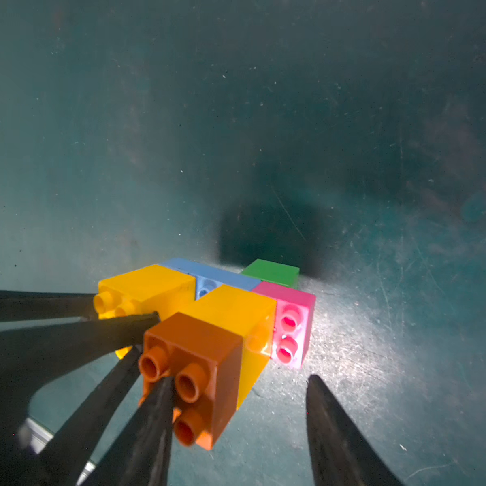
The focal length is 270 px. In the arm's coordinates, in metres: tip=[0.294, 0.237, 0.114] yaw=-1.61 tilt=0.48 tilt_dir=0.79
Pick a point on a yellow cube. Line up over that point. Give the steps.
Yellow cube: pixel (241, 311)
Spot straight below the gripper: (233, 394)
Error right in the image: about -0.005 m, after correcting for the viewing angle (in raw pixels, the point is right of the landing spot)
Error up in the image: about 0.020 m
Image right, in the arm's axes = (cos(yaw), sin(yaw)) = (cos(-1.61), sin(-1.61)) = (-0.039, -0.999)
Image up, in the arm's axes = (-sin(yaw), cos(yaw)) = (0.999, -0.039)
Move = error right * image right + error up * image up = -0.005 * (-0.039, -0.999) + 0.020 * (0.999, -0.039) = (0.020, 0.004) m
New position = tip + move = (0.294, 0.237) + (0.020, 0.004) = (0.314, 0.241) m
Length of the move = sqrt(0.020^2 + 0.004^2) = 0.02040 m
Lined up to begin with (within 0.02 m)? 0.02040 >= 0.02, so no
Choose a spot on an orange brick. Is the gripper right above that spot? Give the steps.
Orange brick: pixel (193, 351)
Spot straight below the gripper: (233, 394)
Error right in the image: about -0.011 m
Error up in the image: about 0.018 m
Image right, in the arm's axes = (cos(yaw), sin(yaw)) = (cos(-1.61), sin(-1.61)) = (-0.039, -0.999)
Image up, in the arm's axes = (-sin(yaw), cos(yaw)) = (0.999, -0.039)
Move = error right * image right + error up * image up = -0.011 * (-0.039, -0.999) + 0.018 * (0.999, -0.039) = (0.018, 0.010) m
New position = tip + move = (0.294, 0.237) + (0.018, 0.010) = (0.312, 0.247) m
Length of the move = sqrt(0.018^2 + 0.010^2) = 0.021 m
Lined up (within 0.02 m)? 0.021 >= 0.02, so no
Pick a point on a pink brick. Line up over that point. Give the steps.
Pink brick: pixel (296, 302)
Spot straight below the gripper: (233, 394)
Error right in the image: about 0.014 m
Error up in the image: about 0.020 m
Image right, in the arm's axes = (cos(yaw), sin(yaw)) = (cos(-1.61), sin(-1.61)) = (-0.039, -0.999)
Image up, in the arm's axes = (-sin(yaw), cos(yaw)) = (0.999, -0.039)
Move = error right * image right + error up * image up = 0.014 * (-0.039, -0.999) + 0.020 * (0.999, -0.039) = (0.019, -0.015) m
New position = tip + move = (0.294, 0.237) + (0.019, -0.015) = (0.313, 0.222) m
Length of the move = sqrt(0.019^2 + (-0.015)^2) = 0.024 m
Lined up to begin with (within 0.02 m)? 0.024 >= 0.02, so no
